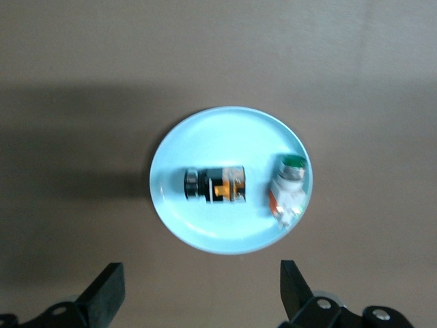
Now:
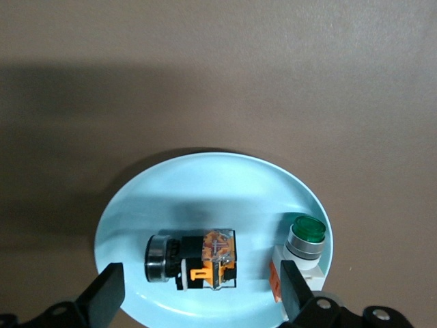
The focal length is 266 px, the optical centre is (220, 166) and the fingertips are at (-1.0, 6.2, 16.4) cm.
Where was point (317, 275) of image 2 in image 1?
[301, 193]
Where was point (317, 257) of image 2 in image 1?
[300, 179]
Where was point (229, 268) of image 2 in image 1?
[240, 187]
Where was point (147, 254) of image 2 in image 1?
[185, 181]
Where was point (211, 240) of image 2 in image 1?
[227, 171]
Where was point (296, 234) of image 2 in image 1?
[286, 164]
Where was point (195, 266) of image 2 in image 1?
[218, 183]
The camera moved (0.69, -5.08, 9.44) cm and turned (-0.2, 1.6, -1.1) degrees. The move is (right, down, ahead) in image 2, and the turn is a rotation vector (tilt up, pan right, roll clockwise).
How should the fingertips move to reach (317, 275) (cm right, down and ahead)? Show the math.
In image 1: (301, 193)
Lens distortion: small
Corrected for the turn = (301, 193) rotated by (0.2, -1.6, 1.1) degrees = (292, 193)
Parallax in y = 193 - 275 = -82 px
Pixels from centre = 193 - 166 = 27 px
Depth = (focal length * move down - pixels from centre * move ahead) / parallax = (266 * (-5.08) - 27 * 9.44) / (-82) = (-1351.28 - 254.88) / (-82) = -1606.16 / (-82) = 19.6 cm
Right of the camera = (x - centre x) * depth / focal length = (317 - 220) * 19.6 / 266 = 7.1 cm
Down from the camera = (y - centre y) * depth / focal length = (275 - 166) * 19.6 / 266 = 8.0 cm
Offset = (right, down, depth) - fingertips = (7.1, 8.0, 19.6) - (-1.0, 6.2, 16.4) = (8.1, 1.8, 3.2) cm
Is that point where the fingertips would close? no
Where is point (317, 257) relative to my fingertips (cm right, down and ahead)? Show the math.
In image 1: (300, 179)
Lens distortion: small
Corrected for the turn = (300, 179) rotated by (0.2, -1.6, 1.1) degrees = (292, 179)
Parallax in y = 179 - 257 = -78 px
Pixels from centre = 179 - 166 = 13 px
Depth = (focal length * move down - pixels from centre * move ahead) / parallax = (266 * (-5.08) - 13 * 9.44) / (-78) = (-1351.28 - 122.72) / (-78) = -1474 / (-78) = 18.9 cm
Right of the camera = (x - centre x) * depth / focal length = (317 - 220) * 18.9 / 266 = 6.9 cm
Down from the camera = (y - centre y) * depth / focal length = (257 - 166) * 18.9 / 266 = 6.5 cm
Offset = (right, down, depth) - fingertips = (6.9, 6.5, 18.9) - (-1.0, 6.2, 16.4) = (7.9, 0.3, 2.5) cm
Is that point where the fingertips would close? no
